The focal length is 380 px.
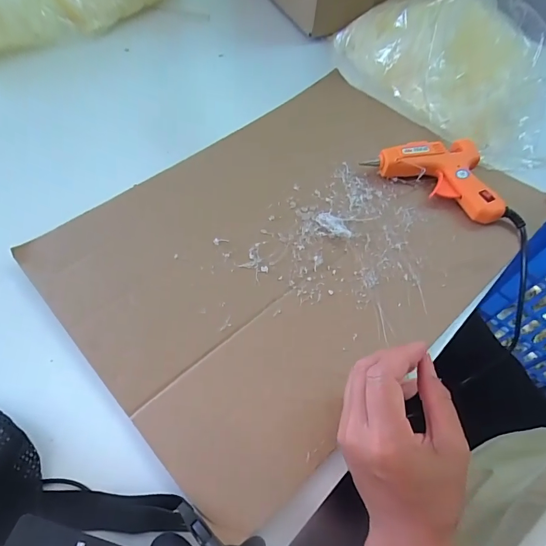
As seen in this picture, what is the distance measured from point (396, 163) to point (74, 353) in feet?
1.300

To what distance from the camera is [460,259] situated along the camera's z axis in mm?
420

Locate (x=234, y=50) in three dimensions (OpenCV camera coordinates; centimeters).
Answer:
(-7.1, -39.0, 70.0)

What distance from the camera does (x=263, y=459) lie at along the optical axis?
0.284 m

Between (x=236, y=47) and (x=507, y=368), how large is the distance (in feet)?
2.470

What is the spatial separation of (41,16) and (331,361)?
687 mm

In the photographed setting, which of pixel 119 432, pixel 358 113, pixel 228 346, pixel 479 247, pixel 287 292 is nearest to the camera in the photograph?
pixel 119 432

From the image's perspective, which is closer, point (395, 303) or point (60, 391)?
point (60, 391)

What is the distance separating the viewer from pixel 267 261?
0.392 metres

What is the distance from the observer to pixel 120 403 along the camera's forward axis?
30.0 centimetres

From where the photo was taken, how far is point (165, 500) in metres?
0.251

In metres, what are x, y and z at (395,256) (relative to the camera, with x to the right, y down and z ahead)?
(0.127, -0.015, 0.411)

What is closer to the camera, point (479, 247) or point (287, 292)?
point (287, 292)

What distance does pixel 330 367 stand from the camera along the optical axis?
1.081 ft

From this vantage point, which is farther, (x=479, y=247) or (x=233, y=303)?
(x=479, y=247)

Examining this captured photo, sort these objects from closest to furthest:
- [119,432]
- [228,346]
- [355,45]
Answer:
[119,432], [228,346], [355,45]

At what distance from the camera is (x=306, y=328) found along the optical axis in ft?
1.153

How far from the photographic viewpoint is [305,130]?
0.543m

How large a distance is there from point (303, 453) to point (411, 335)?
147 mm

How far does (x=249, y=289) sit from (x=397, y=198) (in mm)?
214

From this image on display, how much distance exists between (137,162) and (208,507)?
80.6 centimetres

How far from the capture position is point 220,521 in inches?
10.12

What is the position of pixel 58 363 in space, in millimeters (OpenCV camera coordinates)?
(-192, 81, 322)
